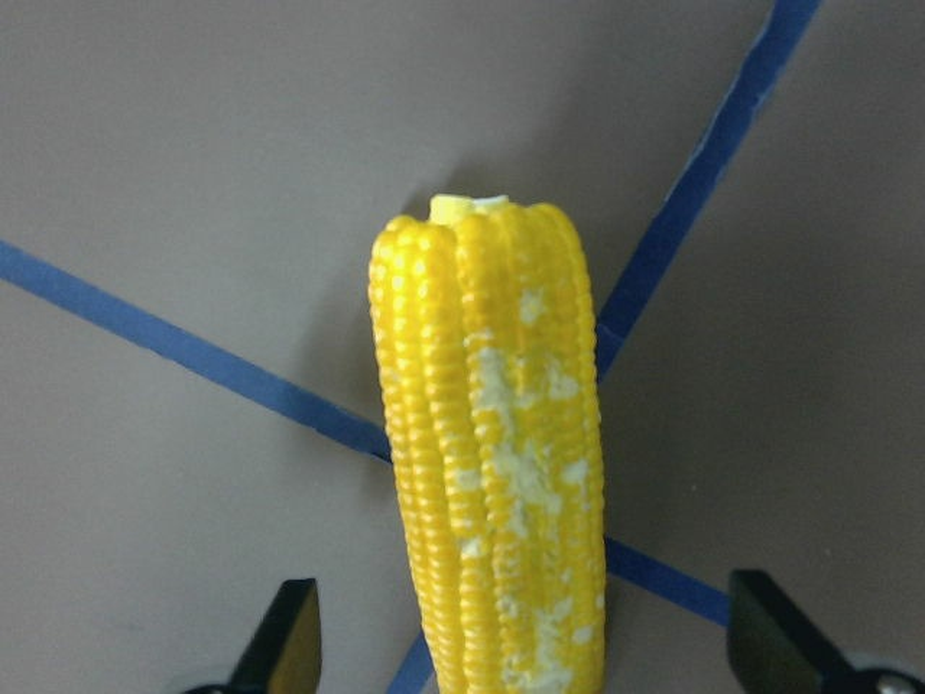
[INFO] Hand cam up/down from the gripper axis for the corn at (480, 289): Up.
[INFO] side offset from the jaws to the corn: Left 0.009 m.
